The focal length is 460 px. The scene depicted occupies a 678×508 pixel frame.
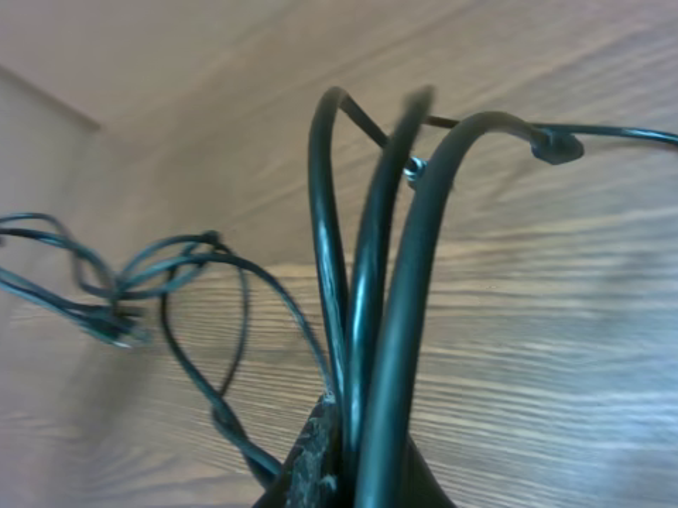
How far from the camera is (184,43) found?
707mm

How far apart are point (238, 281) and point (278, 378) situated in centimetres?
11.8

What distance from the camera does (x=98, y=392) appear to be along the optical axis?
522mm

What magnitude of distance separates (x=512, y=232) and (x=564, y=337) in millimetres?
70

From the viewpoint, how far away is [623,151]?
24.0 cm

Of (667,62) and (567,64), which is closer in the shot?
(667,62)

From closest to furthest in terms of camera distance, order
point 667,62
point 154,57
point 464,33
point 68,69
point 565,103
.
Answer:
point 667,62 < point 565,103 < point 464,33 < point 154,57 < point 68,69

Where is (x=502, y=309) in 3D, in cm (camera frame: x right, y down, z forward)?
(9.2, 3.1, 25.1)

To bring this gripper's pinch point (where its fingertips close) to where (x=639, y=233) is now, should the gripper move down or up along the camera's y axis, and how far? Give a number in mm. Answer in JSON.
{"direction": "up", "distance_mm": 45}

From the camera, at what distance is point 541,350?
22.9cm

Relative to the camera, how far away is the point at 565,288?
23.3 cm

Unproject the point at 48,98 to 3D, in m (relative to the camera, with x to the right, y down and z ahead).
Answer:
(-0.565, -0.305, 0.924)

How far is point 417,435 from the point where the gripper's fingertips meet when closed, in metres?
0.179

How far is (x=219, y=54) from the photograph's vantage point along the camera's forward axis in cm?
70.4

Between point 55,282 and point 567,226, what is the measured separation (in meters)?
0.777

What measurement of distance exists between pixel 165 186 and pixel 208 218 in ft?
0.495

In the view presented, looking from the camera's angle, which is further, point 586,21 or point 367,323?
point 586,21

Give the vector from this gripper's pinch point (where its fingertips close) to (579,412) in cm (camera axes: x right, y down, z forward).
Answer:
(10.7, 4.0, 11.2)

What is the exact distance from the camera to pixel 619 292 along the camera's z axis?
215 mm

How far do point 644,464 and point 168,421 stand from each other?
1.205 ft

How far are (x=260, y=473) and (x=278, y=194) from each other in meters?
0.243

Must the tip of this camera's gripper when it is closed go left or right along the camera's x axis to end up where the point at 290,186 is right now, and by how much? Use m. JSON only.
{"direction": "left", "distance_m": 0.051}

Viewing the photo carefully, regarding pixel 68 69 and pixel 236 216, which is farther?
pixel 68 69

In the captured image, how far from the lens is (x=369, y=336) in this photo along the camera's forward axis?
8.1cm

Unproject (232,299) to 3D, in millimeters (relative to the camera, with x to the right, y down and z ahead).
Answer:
(-96, 42, 424)

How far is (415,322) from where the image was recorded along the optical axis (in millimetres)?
69

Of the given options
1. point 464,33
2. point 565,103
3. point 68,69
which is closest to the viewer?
point 565,103
